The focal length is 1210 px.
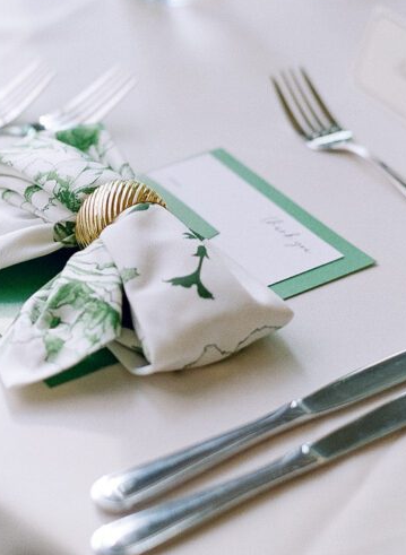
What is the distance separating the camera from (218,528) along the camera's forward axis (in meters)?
0.59

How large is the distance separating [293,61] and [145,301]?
0.41 meters

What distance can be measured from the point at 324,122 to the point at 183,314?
12.0 inches

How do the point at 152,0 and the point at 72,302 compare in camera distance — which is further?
the point at 152,0

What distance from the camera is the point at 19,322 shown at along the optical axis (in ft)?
2.23

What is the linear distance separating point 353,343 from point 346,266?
0.25ft

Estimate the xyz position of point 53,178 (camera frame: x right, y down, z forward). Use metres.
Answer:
(-0.09, -0.06, 0.76)

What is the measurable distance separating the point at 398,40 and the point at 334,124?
0.29 ft

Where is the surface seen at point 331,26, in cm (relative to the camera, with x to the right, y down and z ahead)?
(11, -22, 106)

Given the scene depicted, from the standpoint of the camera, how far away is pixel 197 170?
86 centimetres

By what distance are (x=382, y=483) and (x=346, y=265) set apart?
0.18m

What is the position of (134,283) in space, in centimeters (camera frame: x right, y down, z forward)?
(-4, 0, 67)

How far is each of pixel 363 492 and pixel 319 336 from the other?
4.8 inches

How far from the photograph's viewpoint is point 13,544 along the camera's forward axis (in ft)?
1.98

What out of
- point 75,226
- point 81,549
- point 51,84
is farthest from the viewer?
point 51,84

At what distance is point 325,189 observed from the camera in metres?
0.85

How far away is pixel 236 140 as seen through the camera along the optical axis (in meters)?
0.90

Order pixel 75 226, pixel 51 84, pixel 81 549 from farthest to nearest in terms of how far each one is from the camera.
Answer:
pixel 51 84 > pixel 75 226 > pixel 81 549

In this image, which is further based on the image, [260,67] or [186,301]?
[260,67]

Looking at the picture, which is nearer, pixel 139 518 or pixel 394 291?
pixel 139 518

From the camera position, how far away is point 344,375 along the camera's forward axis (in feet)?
2.20

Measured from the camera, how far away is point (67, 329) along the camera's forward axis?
0.67 metres

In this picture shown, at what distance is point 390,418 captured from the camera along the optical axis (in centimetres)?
65
